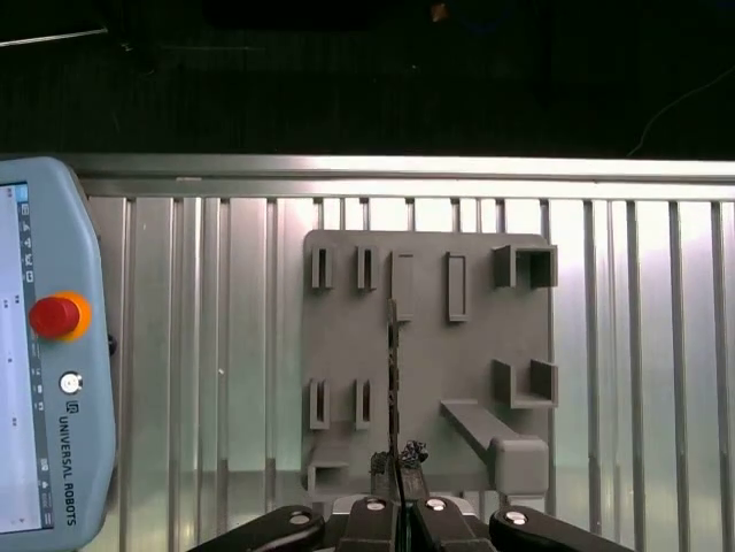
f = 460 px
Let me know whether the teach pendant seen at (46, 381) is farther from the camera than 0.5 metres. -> no
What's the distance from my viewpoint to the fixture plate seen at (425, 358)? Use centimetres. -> about 38.0 centimetres
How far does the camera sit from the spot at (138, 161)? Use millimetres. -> about 382 millimetres
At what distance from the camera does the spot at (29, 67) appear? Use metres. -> about 1.132 metres
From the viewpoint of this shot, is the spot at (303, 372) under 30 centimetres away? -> no
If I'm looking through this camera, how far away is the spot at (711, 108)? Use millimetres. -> about 1254 millimetres
